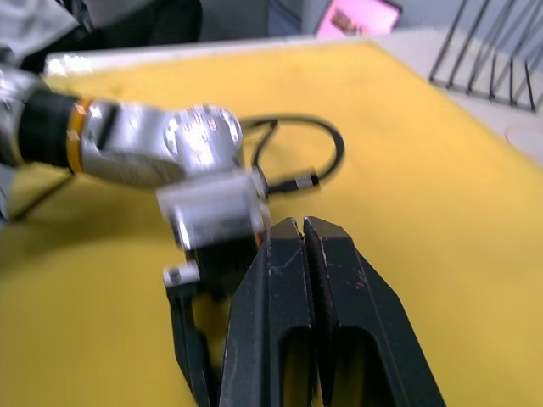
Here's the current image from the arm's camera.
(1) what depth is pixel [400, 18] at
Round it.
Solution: About 87 cm.
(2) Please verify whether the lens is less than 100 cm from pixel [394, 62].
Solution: Yes
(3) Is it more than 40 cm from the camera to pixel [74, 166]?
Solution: No
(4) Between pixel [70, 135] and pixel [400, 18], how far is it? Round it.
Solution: About 92 cm, straight-line.
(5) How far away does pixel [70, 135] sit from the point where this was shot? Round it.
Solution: 22 cm.
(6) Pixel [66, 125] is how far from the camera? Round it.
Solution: Somewhere near 22 cm.
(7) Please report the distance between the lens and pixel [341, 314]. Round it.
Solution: Maybe 6 cm.
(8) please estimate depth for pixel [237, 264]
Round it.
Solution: 18 cm from the camera.
